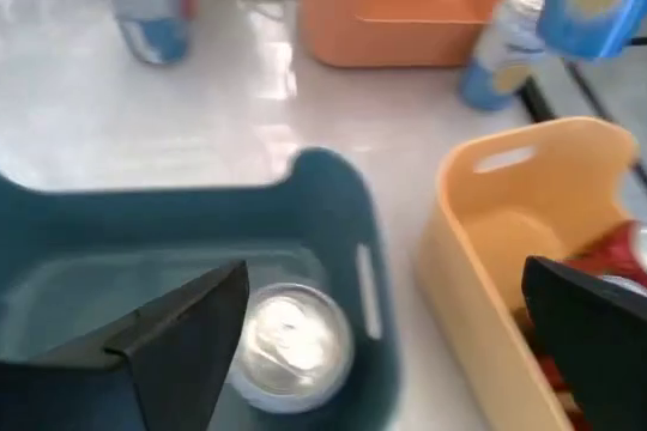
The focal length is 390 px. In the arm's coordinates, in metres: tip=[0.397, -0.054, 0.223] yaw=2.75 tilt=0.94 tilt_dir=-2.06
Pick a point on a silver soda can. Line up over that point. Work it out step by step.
Silver soda can: at (294, 359)
Going straight down, the gripper lands at: (345, 361)
Error right in the picture ≈ -0.025 m
Error up in the picture ≈ -0.003 m
Picture right, in the arm's axes = (cos(yaw), sin(yaw)) = (cos(2.75), sin(2.75)) = (-0.924, 0.382)
Picture up, in the arm's axes = (-sin(yaw), cos(yaw)) = (-0.382, -0.924)
Move = error right × picture right + error up × picture up = -0.025 × (-0.924, 0.382) + (-0.003) × (-0.382, -0.924) = (0.024, -0.007) m
Target = tip + move = (0.397, -0.054) + (0.024, -0.007) = (0.421, -0.061) m
Length of the move = √(0.024² + (-0.007)²) = 0.025 m
Lined up before the move (within 0.02 m)? 0.025 ≥ 0.02, so no
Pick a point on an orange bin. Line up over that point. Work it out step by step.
Orange bin: at (530, 178)
Going straight down, the gripper lands at: (345, 361)
Error right in the picture ≈ 0.172 m
Error up in the picture ≈ 0.172 m
Picture right, in the arm's axes = (cos(yaw), sin(yaw)) = (cos(2.75), sin(2.75)) = (-0.924, 0.382)
Picture up, in the arm's axes = (-sin(yaw), cos(yaw)) = (-0.382, -0.924)
Move = error right × picture right + error up × picture up = 0.172 × (-0.924, 0.382) + 0.172 × (-0.382, -0.924) = (-0.225, -0.093) m
Target = tip + move = (0.397, -0.054) + (-0.225, -0.093) = (0.172, -0.147) m
Length of the move = √((-0.225)² + (-0.093)²) = 0.243 m
Lined up before the move (within 0.02 m)? 0.243 ≥ 0.02, so no
